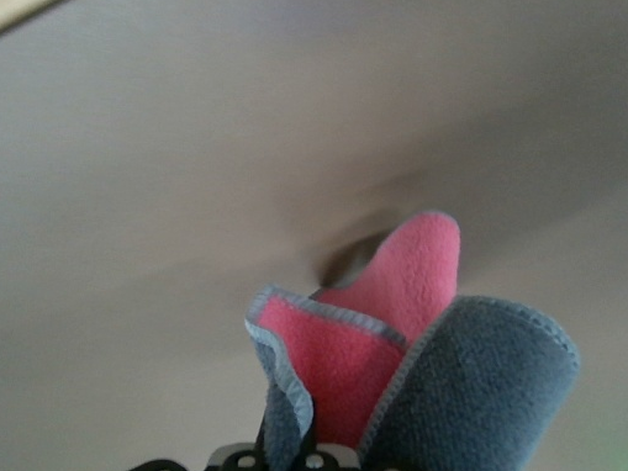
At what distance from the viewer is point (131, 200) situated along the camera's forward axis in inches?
11.12

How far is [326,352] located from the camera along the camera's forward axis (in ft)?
0.597

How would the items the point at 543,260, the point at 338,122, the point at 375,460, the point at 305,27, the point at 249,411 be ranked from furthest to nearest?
the point at 249,411
the point at 543,260
the point at 338,122
the point at 305,27
the point at 375,460

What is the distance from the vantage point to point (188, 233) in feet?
0.966

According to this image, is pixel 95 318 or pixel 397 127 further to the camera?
pixel 95 318

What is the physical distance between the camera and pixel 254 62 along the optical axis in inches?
9.72

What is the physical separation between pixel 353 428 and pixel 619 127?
0.232 meters

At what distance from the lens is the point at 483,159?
27.6 cm

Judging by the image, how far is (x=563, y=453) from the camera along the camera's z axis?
41.6 centimetres

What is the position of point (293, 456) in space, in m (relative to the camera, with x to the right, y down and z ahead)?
(-0.005, 0.056, 0.119)

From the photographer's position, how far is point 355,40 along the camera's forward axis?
0.243 m

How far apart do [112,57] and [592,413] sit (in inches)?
17.29

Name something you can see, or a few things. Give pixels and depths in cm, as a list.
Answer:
- cloth (422, 349): 18.1 cm

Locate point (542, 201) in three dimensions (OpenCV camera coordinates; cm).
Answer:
(14.1, -2.1, 29.0)

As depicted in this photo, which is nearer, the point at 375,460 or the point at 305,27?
the point at 375,460

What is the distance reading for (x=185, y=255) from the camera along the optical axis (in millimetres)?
302

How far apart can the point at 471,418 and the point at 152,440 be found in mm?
313

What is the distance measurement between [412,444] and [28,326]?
283 millimetres
